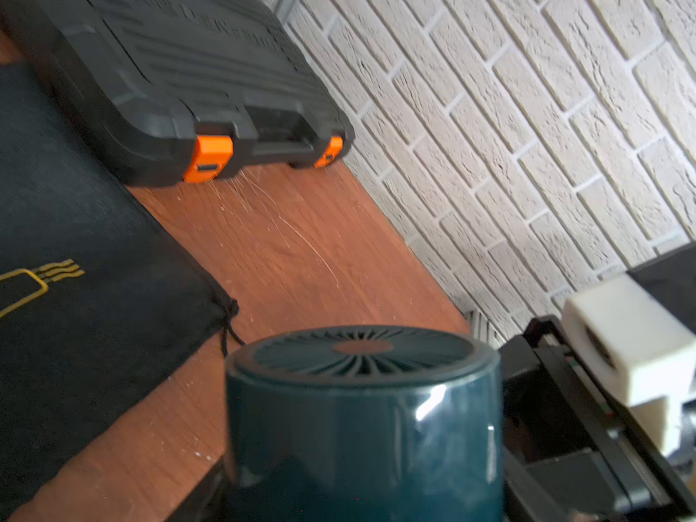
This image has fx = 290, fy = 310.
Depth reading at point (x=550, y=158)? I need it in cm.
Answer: Roughly 51.6 centimetres.
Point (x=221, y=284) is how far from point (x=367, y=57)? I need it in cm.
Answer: About 51.8 centimetres.
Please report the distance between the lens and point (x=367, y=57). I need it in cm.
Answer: It's roughly 58.4 centimetres from the lens.
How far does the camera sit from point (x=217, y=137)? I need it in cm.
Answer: That's 29.2 centimetres.
